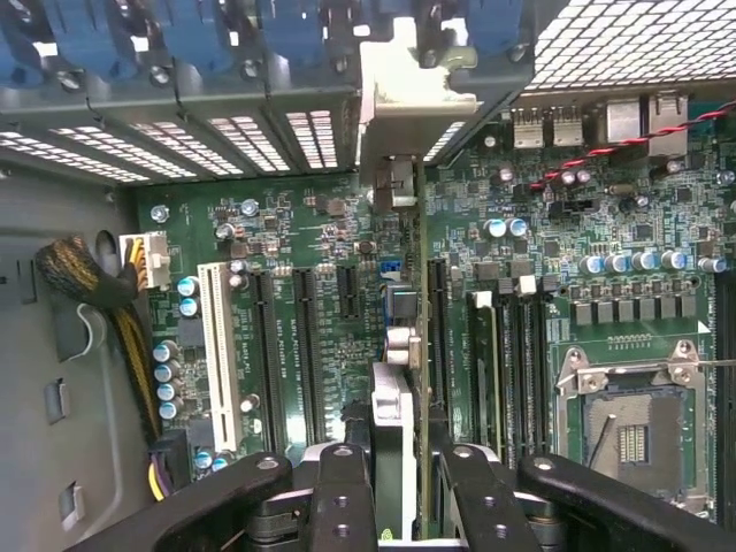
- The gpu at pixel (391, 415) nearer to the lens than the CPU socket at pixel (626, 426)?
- Yes
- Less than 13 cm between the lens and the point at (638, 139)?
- No
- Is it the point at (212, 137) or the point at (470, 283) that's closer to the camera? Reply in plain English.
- Measured from the camera, the closer of the point at (212, 137) and the point at (470, 283) is the point at (212, 137).
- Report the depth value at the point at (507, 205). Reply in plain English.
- Looking through the camera, the point at (507, 205) is about 21.5 cm away.
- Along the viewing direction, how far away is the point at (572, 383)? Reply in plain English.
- From the look of it, the point at (572, 383) is 22.0 cm from the camera.
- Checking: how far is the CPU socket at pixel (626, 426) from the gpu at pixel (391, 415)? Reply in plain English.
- Measured in 3D, the distance from the CPU socket at pixel (626, 426) to the gpu at pixel (391, 415) is 15.4 cm.
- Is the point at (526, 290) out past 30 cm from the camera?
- No
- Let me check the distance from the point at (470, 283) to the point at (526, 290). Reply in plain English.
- The estimated distance from the point at (526, 290) to the point at (470, 283) is 2.7 cm.
